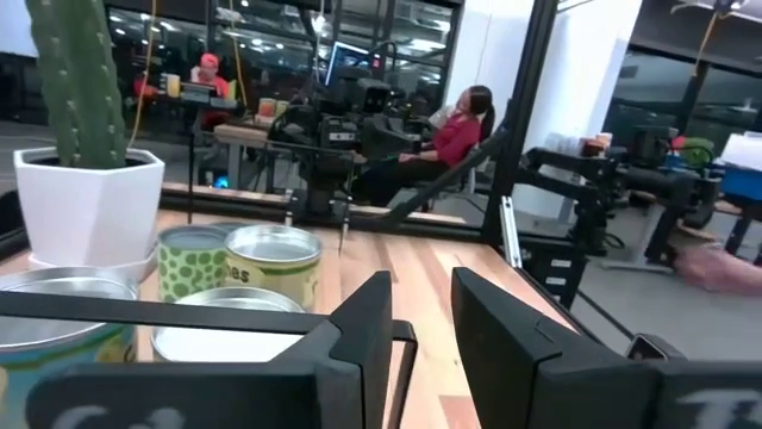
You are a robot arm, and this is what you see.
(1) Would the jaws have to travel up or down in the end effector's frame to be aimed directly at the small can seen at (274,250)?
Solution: down
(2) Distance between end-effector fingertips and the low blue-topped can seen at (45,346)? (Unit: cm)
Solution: around 15.0 cm
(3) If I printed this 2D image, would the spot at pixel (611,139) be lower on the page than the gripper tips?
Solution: no
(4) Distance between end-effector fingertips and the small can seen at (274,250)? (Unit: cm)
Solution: around 18.6 cm
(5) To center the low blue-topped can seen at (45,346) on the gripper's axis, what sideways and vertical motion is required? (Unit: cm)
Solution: 14.1 cm to the left / 4.2 cm down
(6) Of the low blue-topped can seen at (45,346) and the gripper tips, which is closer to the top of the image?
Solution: the gripper tips
